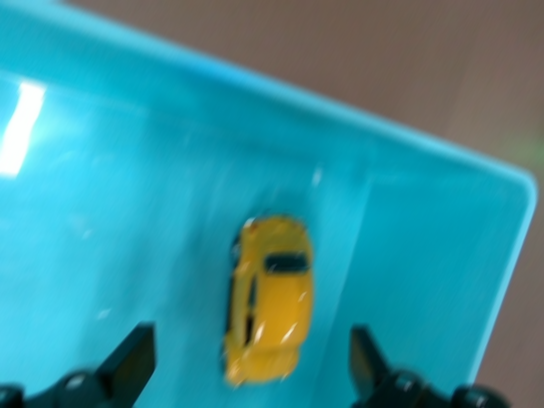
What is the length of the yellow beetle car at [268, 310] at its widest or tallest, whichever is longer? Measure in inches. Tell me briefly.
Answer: In real life, the yellow beetle car at [268, 310] is about 4 in long.
